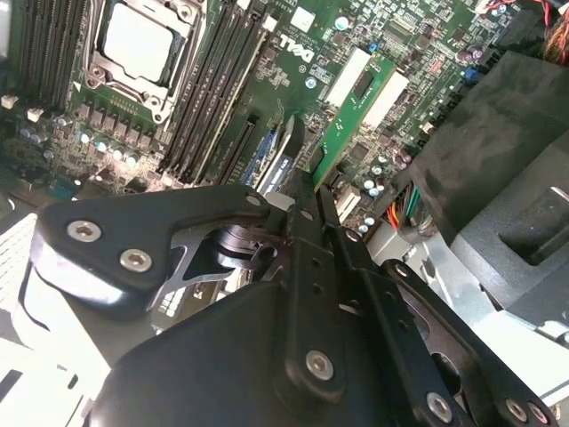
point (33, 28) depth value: 25.4 cm
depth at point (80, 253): 6.8 cm
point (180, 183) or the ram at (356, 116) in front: the ram at (356, 116)
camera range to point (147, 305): 7.2 cm
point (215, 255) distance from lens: 11.1 cm
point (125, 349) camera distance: 6.7 cm
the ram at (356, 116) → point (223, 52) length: 14.1 cm
